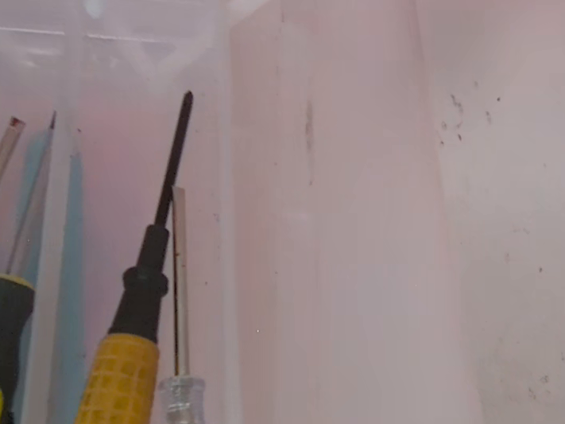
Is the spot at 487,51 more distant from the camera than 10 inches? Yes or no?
yes
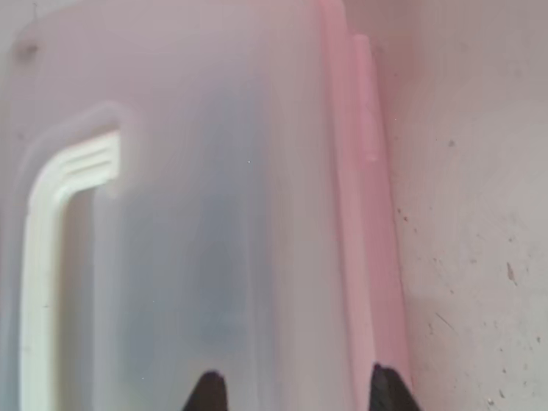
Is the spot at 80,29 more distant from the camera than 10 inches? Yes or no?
no
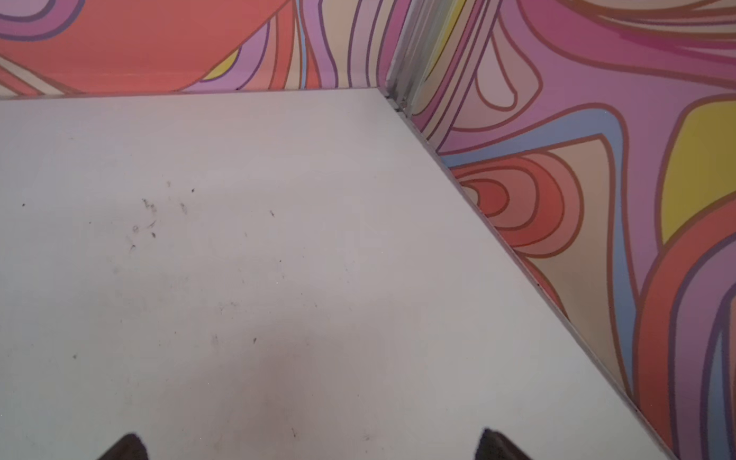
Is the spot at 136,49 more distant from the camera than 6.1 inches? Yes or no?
yes
